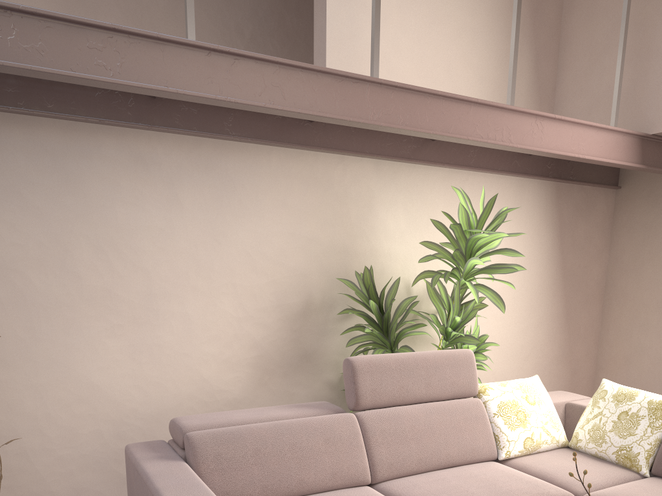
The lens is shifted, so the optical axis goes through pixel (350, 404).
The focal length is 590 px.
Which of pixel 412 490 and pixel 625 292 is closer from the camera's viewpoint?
pixel 412 490

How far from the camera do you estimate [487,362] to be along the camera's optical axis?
14.5ft

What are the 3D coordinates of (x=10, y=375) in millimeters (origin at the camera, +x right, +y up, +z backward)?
(-1678, 142, -2885)

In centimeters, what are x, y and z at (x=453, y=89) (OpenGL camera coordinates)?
(69, 211, -392)

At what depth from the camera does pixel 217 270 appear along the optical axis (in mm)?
3284

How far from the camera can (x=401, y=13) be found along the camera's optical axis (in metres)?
3.62

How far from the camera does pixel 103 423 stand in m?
3.15

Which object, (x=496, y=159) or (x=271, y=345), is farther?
(x=496, y=159)

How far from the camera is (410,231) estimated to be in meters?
3.86

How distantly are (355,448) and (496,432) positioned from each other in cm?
86

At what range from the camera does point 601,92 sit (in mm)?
4029

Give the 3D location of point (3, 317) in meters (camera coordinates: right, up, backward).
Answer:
(-1.67, 0.42, -2.82)

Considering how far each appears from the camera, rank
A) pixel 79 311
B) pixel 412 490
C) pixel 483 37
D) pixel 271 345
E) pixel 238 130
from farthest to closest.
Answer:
pixel 483 37, pixel 271 345, pixel 238 130, pixel 79 311, pixel 412 490

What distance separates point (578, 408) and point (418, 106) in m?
1.91

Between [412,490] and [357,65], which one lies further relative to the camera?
[357,65]

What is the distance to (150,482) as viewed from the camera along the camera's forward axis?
2.14 m

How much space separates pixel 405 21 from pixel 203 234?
190 centimetres

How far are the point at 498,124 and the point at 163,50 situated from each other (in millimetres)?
1770

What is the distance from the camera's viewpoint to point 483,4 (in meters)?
3.90

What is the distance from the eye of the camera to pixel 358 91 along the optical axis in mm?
2737

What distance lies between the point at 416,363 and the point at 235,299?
1144mm

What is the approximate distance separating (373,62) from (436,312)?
173 centimetres

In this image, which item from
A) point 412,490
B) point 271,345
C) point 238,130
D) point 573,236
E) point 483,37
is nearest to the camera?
point 412,490
